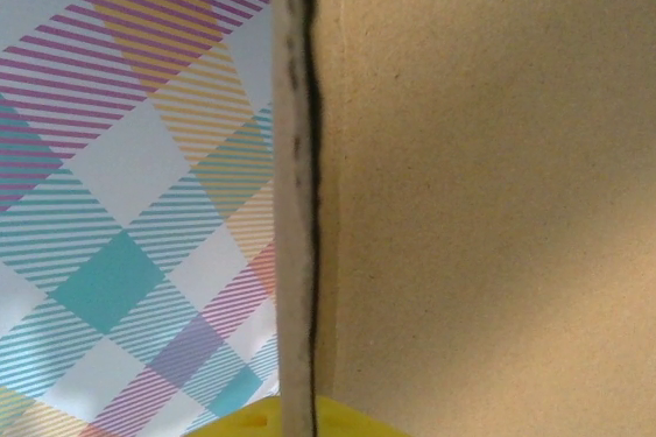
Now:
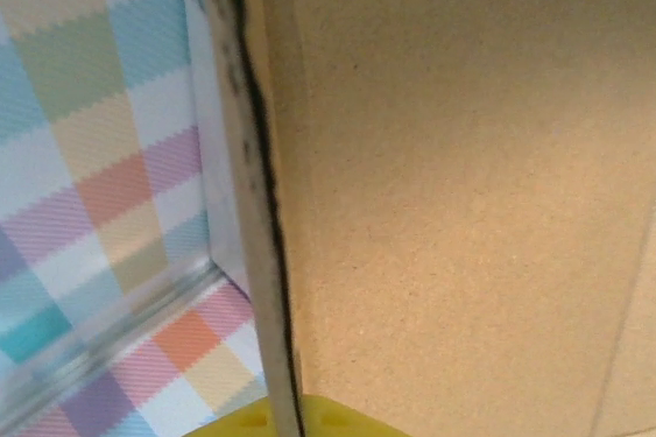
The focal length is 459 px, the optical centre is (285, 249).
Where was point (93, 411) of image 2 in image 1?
out of view
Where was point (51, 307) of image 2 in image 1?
[245, 369]
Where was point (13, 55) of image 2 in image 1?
[194, 180]
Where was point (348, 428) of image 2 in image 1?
on the gripper
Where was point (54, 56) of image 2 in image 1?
[221, 169]
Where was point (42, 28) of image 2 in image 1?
[211, 152]
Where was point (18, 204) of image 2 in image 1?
[211, 294]
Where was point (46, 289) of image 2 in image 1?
[239, 356]
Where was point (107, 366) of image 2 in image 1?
hidden
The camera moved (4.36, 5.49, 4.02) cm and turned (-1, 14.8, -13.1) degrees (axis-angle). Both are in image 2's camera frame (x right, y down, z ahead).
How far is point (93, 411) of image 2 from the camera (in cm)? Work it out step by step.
Same point in image 1: out of view, so can't triangulate
Depth by eye ≈ 72.0 cm
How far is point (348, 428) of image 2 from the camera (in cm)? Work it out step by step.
Same point in image 1: it moves with the camera, so can't triangulate
Depth by eye ≈ 7.6 cm
